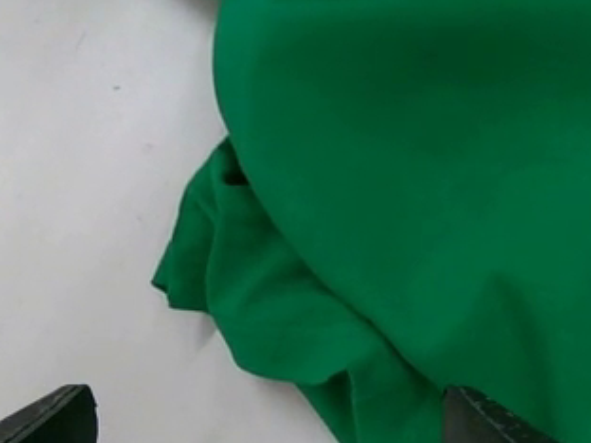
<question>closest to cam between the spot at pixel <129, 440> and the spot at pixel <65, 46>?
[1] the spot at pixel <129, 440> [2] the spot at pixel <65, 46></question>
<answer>[1] the spot at pixel <129, 440></answer>
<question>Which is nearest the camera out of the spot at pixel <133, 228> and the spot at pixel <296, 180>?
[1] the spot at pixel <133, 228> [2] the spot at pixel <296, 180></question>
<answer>[2] the spot at pixel <296, 180></answer>
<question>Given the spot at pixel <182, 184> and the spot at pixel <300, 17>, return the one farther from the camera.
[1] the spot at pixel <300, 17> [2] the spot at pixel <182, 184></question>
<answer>[2] the spot at pixel <182, 184></answer>
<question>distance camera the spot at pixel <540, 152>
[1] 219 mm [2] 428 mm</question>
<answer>[1] 219 mm</answer>
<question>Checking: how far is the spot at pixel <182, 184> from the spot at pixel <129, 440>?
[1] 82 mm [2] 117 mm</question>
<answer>[2] 117 mm</answer>
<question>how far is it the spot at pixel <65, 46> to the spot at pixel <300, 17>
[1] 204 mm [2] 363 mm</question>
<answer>[1] 204 mm</answer>
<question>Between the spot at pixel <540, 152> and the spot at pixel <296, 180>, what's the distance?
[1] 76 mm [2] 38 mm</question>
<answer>[1] 76 mm</answer>
